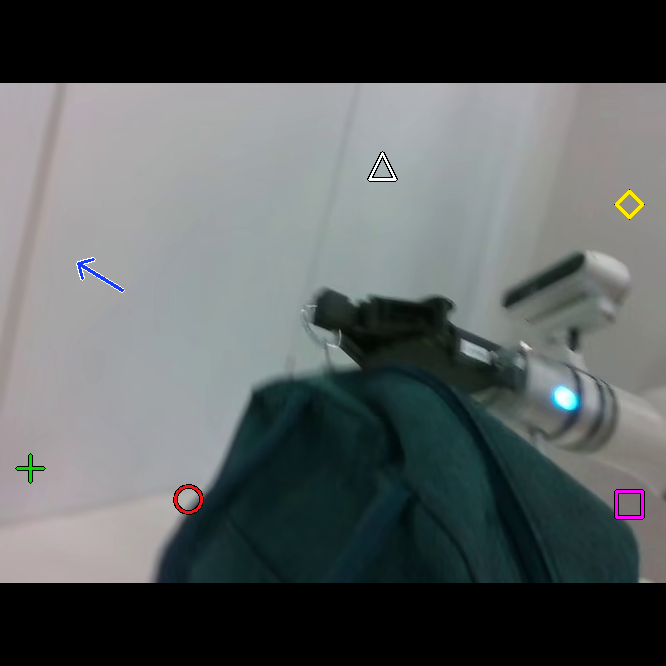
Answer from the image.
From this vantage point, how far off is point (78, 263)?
Measured from the camera, point (78, 263) is 0.479 m away.

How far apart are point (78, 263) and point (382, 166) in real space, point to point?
A string stretched from point (78, 263) to point (382, 166) would measure 0.469 m.

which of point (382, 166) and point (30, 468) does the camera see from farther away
Of point (382, 166) and point (30, 468), the camera is farther from point (382, 166).

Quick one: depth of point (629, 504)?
Measured from the camera, point (629, 504) is 1.398 m away.

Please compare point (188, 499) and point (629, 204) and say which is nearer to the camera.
From the camera's viewpoint, the closer of point (188, 499) and point (629, 204) is point (188, 499).

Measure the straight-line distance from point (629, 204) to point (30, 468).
Point (629, 204) and point (30, 468) sit about 1.314 m from each other.

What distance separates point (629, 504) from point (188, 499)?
As the crow flies, point (629, 504) to point (188, 499) is 1.131 m.

